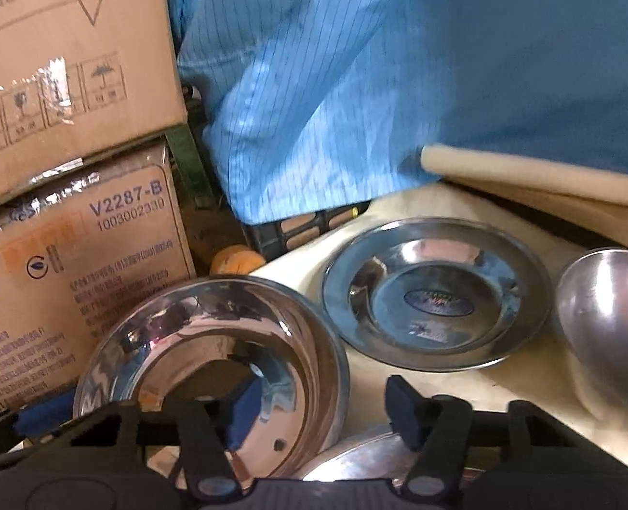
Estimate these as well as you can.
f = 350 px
the point at [167, 32] camera range: 0.147 m
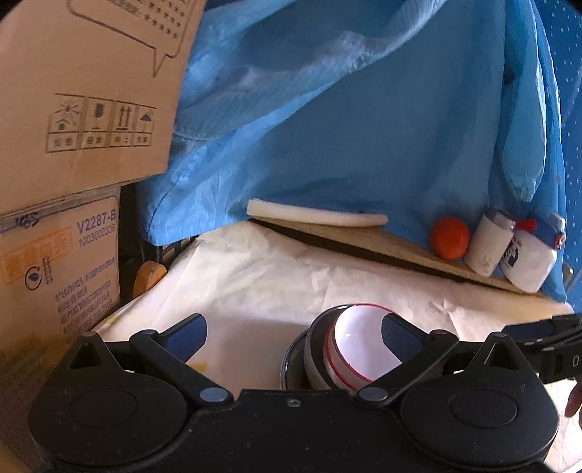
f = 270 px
the point at [119, 358] camera range: 0.080 m
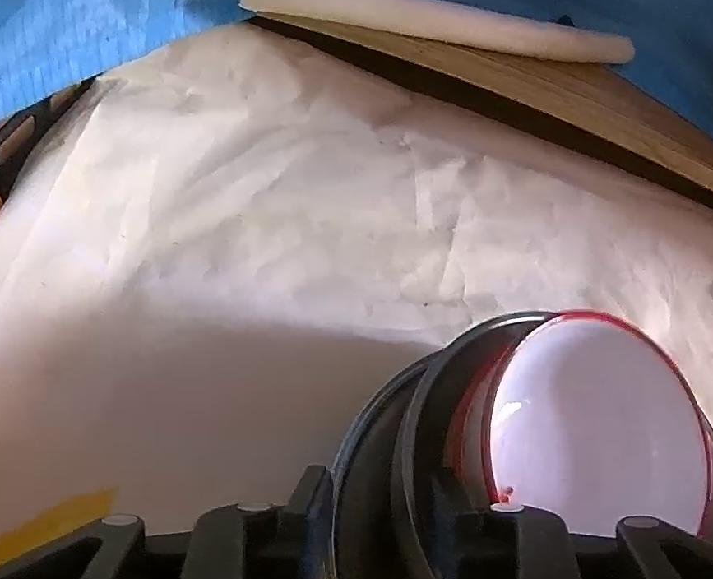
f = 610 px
the point at [533, 412] camera range: 0.165 m
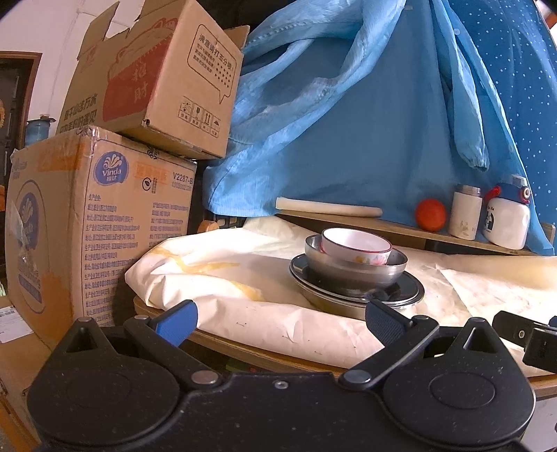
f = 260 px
the point at [96, 239] camera range: 0.222 m
